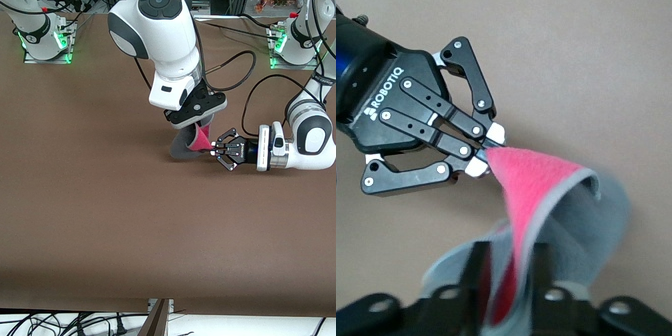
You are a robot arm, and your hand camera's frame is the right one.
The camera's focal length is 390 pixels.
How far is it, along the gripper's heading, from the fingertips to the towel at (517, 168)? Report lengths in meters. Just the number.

0.025

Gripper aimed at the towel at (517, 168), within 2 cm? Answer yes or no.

No

